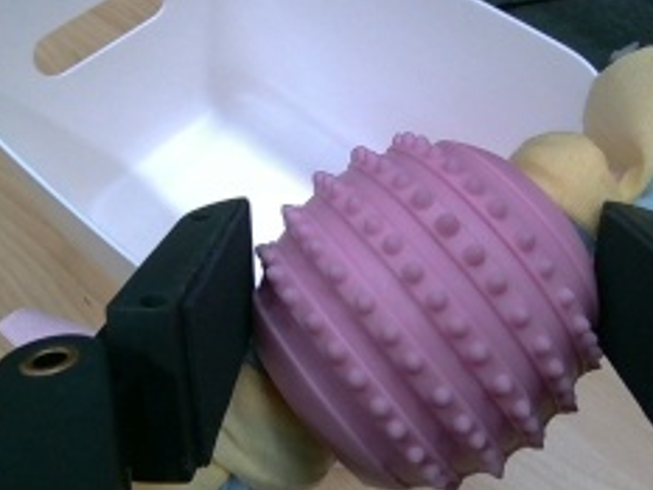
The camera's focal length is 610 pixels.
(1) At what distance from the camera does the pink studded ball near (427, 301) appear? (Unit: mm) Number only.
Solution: 81
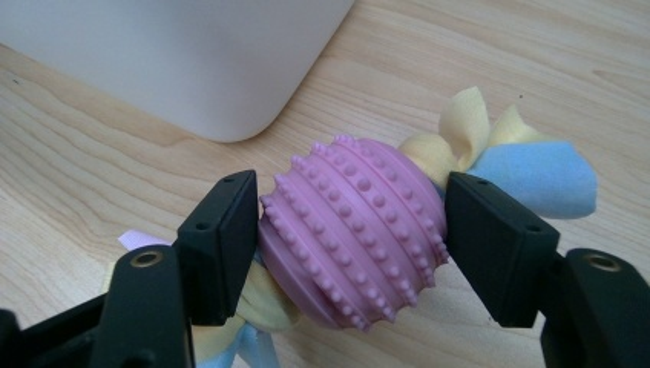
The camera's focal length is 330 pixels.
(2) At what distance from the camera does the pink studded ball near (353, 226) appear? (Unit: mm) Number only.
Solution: 81
